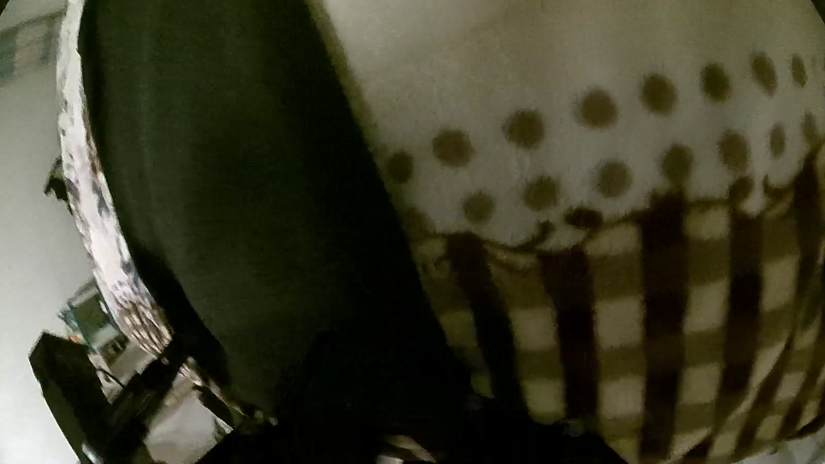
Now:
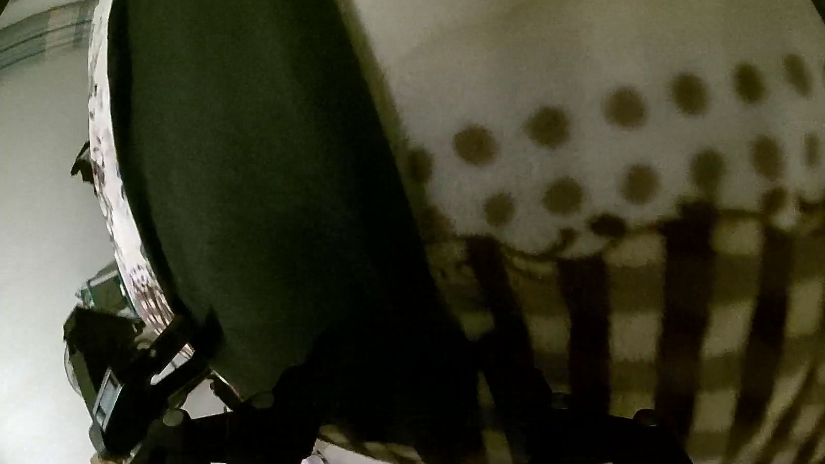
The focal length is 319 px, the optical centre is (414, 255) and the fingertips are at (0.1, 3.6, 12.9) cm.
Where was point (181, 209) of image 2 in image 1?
[161, 220]
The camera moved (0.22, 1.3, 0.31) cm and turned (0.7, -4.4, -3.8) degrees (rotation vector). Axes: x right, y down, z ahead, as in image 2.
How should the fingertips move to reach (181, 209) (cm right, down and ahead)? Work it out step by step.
In image 1: (161, 220)
Lens distortion: too large to triangulate
Estimated depth ≈ 16.0 cm
Right of the camera ≈ -14.7 cm
Down from the camera ≈ -3.0 cm
Offset = (right, down, depth) − fingertips = (-14.7, -3.0, 16.0) − (0.1, 3.6, 12.9) = (-14.8, -6.6, 3.1) cm
Would closing now pinch that exact spot? no
